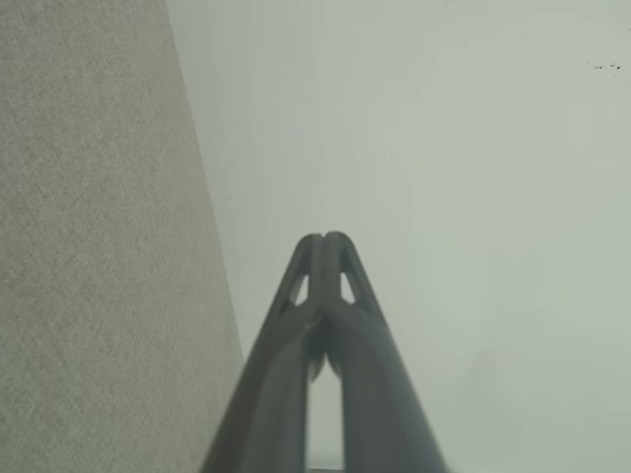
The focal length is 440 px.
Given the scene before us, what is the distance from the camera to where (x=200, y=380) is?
386 millimetres

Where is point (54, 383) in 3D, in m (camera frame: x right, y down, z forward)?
(-0.120, 0.068, 0.208)

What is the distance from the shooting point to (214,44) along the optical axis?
1.836ft

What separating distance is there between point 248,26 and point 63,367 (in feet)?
1.53

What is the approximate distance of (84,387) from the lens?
0.23 meters

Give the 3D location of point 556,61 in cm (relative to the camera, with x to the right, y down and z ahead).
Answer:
(31.6, -23.0, 53.9)

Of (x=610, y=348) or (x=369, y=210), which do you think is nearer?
(x=369, y=210)

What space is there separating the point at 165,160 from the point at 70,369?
15.2 cm

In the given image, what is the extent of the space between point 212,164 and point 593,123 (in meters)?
0.56

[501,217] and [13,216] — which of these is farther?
[501,217]

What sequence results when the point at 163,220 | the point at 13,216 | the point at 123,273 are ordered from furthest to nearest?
the point at 163,220 → the point at 123,273 → the point at 13,216

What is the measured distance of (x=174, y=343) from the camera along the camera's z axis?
332 mm

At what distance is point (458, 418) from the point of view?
3.418ft

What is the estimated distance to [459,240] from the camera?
0.72m

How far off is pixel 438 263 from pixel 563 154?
0.876 feet

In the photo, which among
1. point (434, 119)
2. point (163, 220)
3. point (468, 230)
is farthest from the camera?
point (468, 230)

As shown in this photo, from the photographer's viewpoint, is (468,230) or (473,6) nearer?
(473,6)

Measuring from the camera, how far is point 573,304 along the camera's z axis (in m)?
0.79

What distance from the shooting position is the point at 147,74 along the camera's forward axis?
0.932 feet

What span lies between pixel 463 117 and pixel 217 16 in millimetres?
352

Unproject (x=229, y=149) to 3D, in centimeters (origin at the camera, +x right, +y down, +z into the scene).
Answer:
(-12.8, -13.0, 65.0)

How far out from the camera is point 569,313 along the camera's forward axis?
80.9cm

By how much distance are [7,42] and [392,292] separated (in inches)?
27.96
